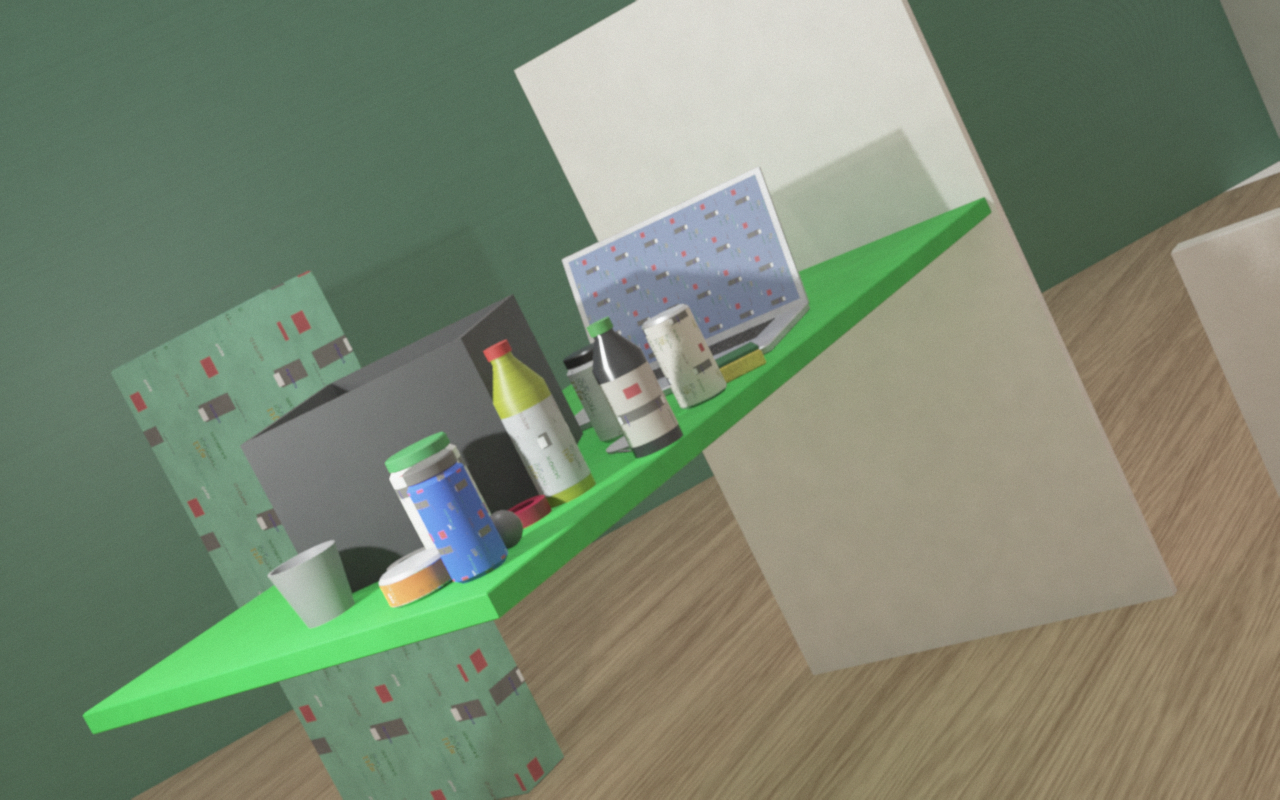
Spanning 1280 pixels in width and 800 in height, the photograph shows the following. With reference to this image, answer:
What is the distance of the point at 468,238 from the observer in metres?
5.406

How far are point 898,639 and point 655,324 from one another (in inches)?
51.16

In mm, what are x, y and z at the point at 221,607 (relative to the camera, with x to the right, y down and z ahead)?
(-1276, 633, 5227)

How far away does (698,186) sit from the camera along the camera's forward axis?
308.9 cm

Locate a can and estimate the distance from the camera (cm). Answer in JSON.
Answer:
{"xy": [684, 357], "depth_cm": 216.1}

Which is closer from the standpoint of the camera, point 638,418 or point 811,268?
point 638,418

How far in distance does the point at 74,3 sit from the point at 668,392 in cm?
341.2

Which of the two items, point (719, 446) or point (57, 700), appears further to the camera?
point (57, 700)

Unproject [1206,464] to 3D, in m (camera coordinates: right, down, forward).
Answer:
(1.144, 0.130, 3.460)

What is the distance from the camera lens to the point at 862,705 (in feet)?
10.184

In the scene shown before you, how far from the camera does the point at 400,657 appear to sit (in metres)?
3.548

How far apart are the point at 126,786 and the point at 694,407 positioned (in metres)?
3.584

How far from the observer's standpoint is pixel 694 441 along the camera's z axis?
203.5 cm

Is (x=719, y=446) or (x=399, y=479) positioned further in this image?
(x=719, y=446)

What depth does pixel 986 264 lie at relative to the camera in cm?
285.8

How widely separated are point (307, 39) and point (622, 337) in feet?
11.677

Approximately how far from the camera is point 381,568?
6.753 ft

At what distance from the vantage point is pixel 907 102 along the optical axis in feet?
9.257
